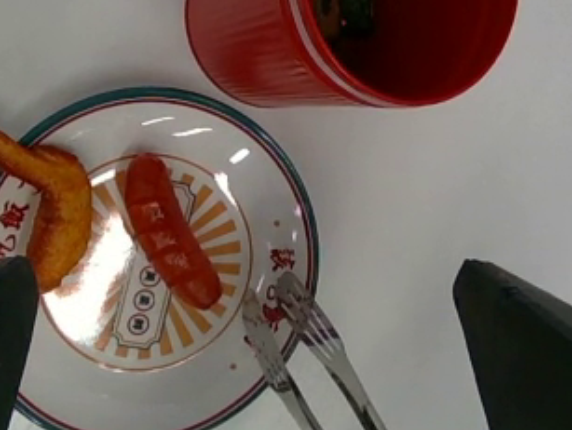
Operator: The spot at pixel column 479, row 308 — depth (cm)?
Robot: 13.8 cm
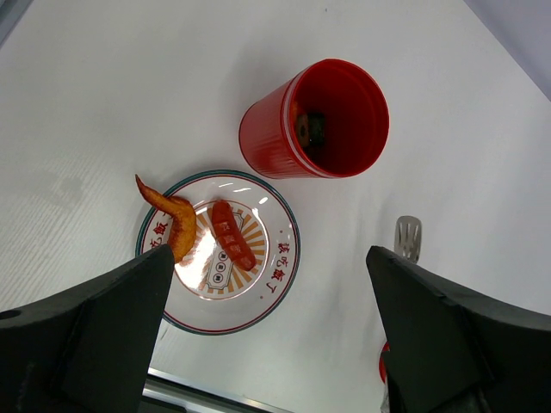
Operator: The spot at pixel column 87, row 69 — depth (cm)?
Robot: 35.6 cm
